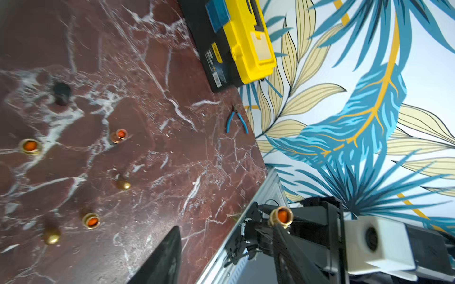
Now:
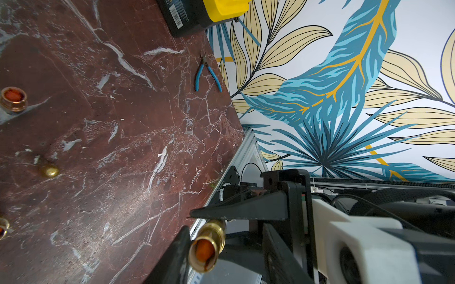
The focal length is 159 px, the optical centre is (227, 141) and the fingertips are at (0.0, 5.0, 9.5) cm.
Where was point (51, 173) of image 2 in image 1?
[126, 186]
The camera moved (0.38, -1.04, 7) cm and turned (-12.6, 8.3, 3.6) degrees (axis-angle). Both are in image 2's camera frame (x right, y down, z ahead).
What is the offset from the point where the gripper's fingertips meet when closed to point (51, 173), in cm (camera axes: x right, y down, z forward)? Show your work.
Match in image 1: (126, 186)
Lens distortion: small
Corrected for the turn = (126, 186) rotated by (12.6, -8.3, -3.6) degrees = (98, 160)
Parallax in x = 98 − 51 = 47 px
Pixels from centre = 98 − 227 = -129 px
Depth = (focal length × move right − pixels from centre × move ahead) / parallax = (159 × 0.38 − (-129) × 7) / 47 = (60.42 − (-903)) / 47 = 963.42 / 47 = 20.5 cm
Right of the camera ≈ -22.7 cm
Down from the camera ≈ 3.9 cm
From the fingertips = (right, down, depth) − fingertips = (-22.7, 3.9, 20.5) − (0.0, 5.0, 9.5) = (-22.7, -1.1, 11.0) cm
Between the fingers? no
